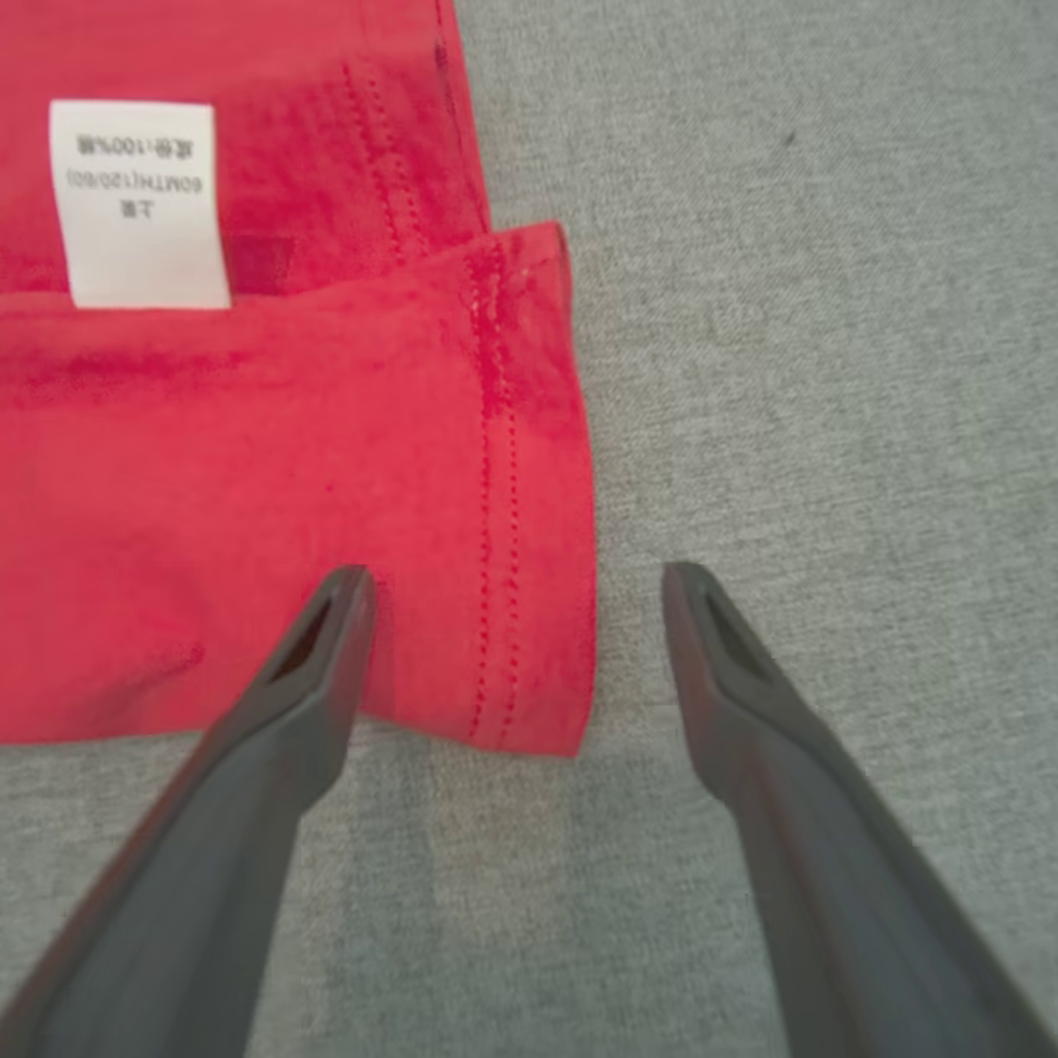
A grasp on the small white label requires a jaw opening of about 1.0 inches.
